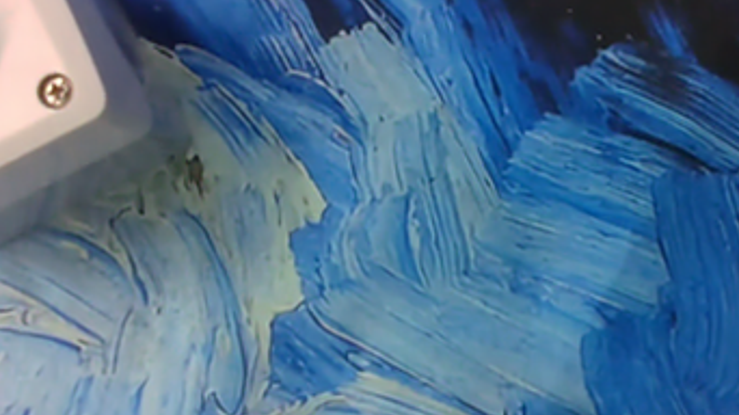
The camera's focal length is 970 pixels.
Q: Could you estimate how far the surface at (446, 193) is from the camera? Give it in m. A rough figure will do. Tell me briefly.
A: In this image, the depth of the surface at (446, 193) is roughly 0.29 m.
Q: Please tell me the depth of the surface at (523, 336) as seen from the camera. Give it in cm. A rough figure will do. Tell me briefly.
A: The distance between the lens and the surface at (523, 336) is 28 cm.
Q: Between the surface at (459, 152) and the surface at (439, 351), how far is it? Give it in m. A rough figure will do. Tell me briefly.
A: The distance of the surface at (439, 351) from the surface at (459, 152) is about 0.06 m.
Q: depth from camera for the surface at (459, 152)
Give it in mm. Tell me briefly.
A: The surface at (459, 152) lies at roughly 286 mm from the camera.
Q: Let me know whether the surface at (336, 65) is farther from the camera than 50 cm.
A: No.
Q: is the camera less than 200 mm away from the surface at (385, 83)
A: No.
